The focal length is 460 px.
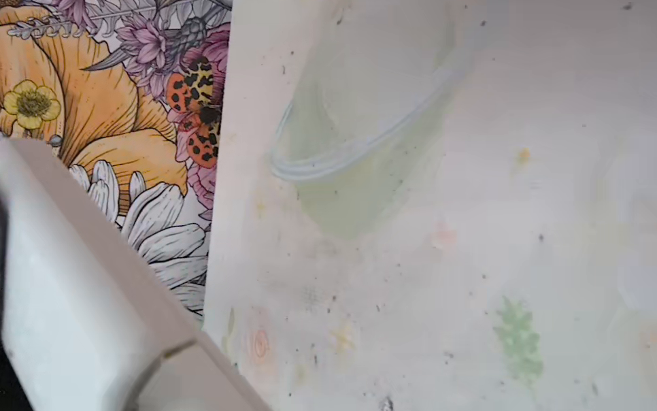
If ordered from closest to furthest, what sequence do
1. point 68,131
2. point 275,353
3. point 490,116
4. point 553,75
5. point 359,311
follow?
point 553,75
point 490,116
point 359,311
point 275,353
point 68,131

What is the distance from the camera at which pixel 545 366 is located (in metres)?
0.232

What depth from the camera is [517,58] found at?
0.855ft

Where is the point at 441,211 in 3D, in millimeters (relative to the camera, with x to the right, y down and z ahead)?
(63, 3, 290)

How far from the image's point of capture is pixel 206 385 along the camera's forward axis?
0.284ft

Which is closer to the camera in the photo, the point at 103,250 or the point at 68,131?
the point at 103,250

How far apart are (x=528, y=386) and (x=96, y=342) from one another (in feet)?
0.685

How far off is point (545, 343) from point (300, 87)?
298 millimetres

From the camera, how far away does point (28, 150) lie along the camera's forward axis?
0.124 metres

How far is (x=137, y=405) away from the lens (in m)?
0.086

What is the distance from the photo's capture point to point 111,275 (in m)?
0.099

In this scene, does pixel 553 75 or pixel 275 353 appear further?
pixel 275 353

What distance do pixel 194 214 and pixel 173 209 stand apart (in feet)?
0.106

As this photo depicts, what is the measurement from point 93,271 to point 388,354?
0.245 m

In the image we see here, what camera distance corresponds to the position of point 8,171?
118 mm

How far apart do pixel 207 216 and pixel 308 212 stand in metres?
0.294

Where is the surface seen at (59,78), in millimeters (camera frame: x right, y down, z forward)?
(-355, -156, 540)

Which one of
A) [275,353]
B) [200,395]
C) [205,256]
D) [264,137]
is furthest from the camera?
[205,256]

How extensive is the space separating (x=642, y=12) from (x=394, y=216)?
0.158 meters

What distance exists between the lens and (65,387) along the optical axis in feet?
0.328

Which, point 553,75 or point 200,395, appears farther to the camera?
point 553,75

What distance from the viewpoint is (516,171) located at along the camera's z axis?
0.255 metres

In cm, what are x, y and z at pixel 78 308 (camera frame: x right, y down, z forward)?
(-5.8, 2.2, 9.6)
